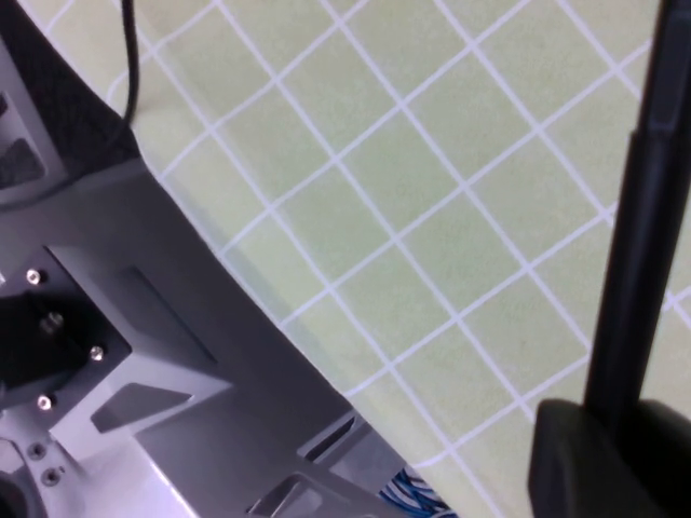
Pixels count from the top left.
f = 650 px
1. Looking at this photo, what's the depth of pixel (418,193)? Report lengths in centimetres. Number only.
28.2
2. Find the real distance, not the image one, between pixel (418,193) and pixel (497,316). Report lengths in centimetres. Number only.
6.5
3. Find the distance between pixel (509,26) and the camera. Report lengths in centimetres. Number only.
26.3
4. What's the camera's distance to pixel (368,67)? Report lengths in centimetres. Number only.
27.5
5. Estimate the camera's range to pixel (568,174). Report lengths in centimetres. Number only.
27.0
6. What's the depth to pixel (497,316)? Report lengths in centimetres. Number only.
28.7
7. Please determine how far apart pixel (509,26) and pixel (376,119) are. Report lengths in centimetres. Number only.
6.4
